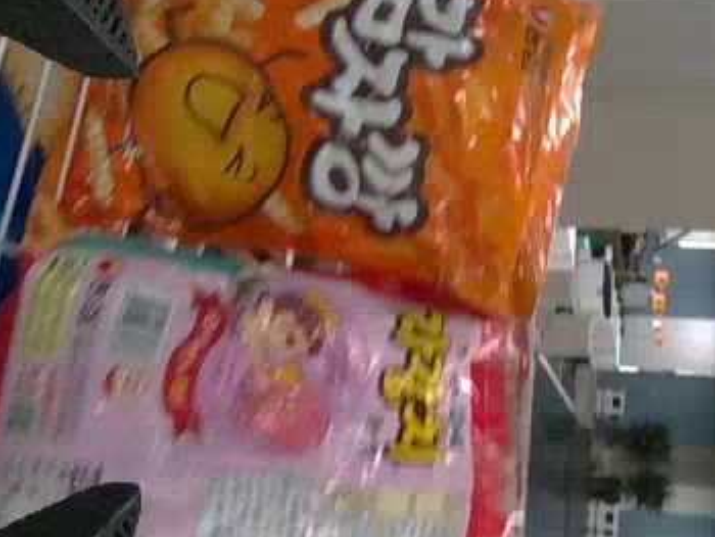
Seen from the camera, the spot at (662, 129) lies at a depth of 1652 millimeters.
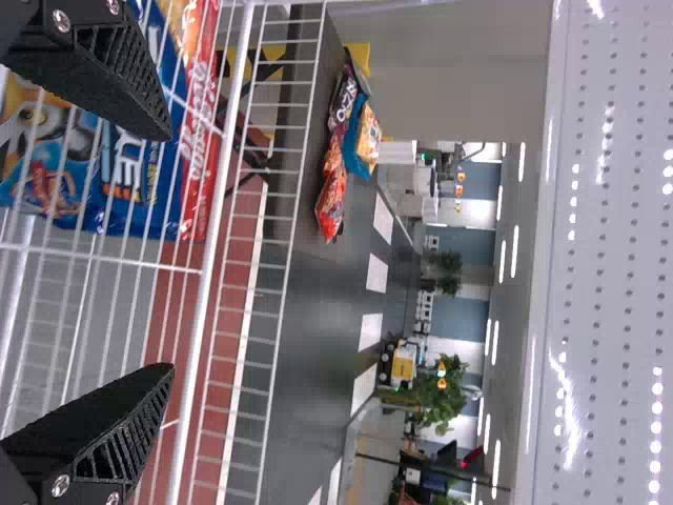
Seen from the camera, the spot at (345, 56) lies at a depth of 1524 millimeters.
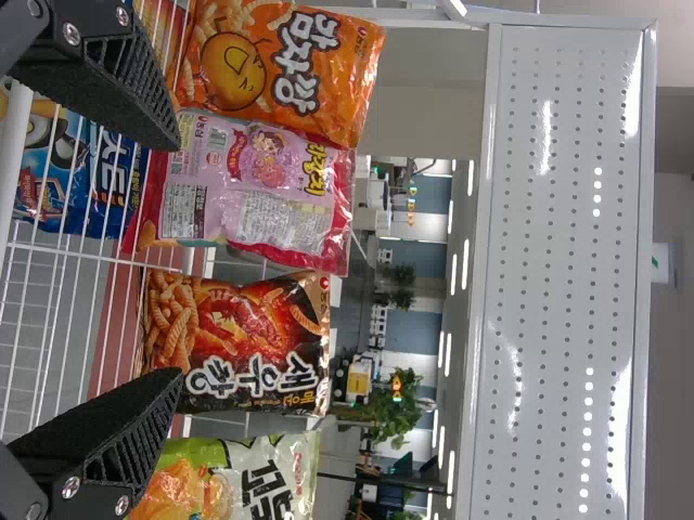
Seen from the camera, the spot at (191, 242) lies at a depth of 461 millimeters.
